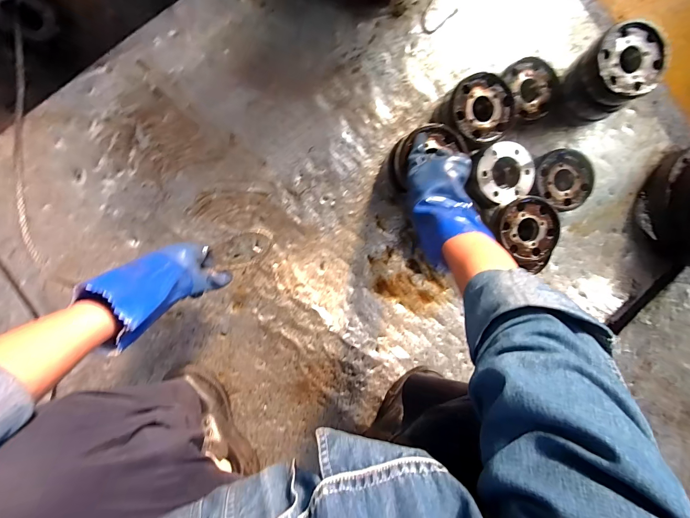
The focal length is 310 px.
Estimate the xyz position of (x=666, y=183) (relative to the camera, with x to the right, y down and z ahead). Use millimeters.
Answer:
(618, -145, 605)

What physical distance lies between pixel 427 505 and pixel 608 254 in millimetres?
686

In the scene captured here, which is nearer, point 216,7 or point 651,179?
point 216,7

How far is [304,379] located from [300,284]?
7.36 inches

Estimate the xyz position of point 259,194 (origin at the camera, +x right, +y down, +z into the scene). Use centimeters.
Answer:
(-15.7, -11.8, 57.7)

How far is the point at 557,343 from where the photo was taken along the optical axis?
0.834 ft

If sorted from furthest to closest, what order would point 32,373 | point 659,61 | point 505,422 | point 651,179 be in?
point 651,179
point 659,61
point 32,373
point 505,422

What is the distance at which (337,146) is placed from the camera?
1.924 feet

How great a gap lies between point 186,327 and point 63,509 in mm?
367

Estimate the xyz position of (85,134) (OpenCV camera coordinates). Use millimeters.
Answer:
(-430, -206, 523)

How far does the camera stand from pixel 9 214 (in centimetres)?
51.4

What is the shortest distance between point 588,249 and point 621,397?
0.555m

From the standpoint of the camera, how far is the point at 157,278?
37.7 centimetres

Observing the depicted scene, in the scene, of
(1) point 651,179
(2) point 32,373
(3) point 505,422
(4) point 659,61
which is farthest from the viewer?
(1) point 651,179

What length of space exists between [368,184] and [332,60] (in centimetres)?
23.1

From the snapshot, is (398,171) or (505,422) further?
(398,171)

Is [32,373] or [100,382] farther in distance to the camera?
[100,382]

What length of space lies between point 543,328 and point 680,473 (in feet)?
2.707

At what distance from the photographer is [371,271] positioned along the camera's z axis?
63.6 cm

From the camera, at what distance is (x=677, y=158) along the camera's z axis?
0.613 metres

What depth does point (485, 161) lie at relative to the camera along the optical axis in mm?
595

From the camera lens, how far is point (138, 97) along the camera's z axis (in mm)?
529

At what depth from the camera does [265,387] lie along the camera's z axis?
61.5 centimetres
